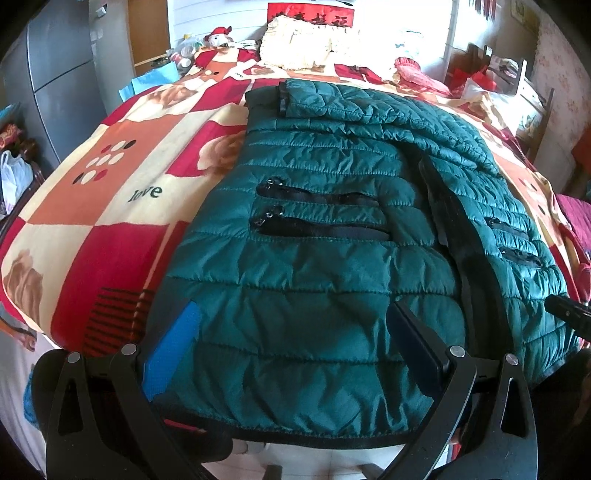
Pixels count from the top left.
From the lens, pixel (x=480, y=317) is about 4.5 inches away.
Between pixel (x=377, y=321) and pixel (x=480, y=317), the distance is 3.4 inches.
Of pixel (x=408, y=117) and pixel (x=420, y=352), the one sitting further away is pixel (x=408, y=117).
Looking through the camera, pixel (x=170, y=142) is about 12.9 inches away.
